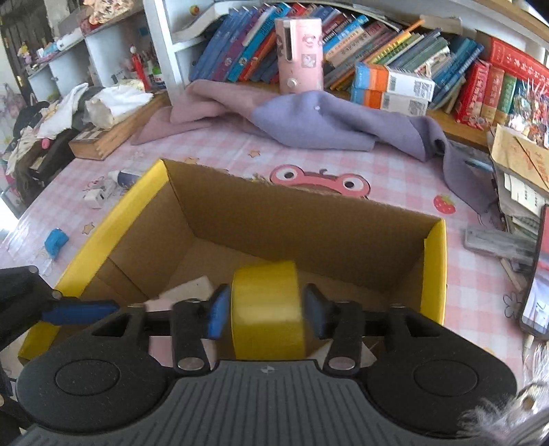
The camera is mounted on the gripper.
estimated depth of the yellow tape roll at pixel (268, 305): 4.5 inches
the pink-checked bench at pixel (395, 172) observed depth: 13.9 inches
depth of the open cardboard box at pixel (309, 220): 7.7 inches
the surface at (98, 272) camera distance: 6.8 inches
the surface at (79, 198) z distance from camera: 15.6 inches
